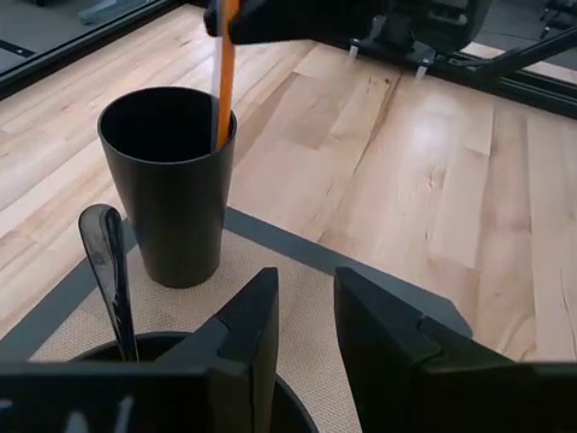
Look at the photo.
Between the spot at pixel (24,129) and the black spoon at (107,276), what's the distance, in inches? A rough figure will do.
12 in

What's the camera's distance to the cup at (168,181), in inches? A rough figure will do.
8 in

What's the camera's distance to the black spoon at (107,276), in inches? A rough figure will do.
7 in

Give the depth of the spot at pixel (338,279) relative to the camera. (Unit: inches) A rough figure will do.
4 in

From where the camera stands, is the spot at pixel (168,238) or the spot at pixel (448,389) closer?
The spot at pixel (448,389)

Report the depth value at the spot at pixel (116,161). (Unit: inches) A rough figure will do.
8 in

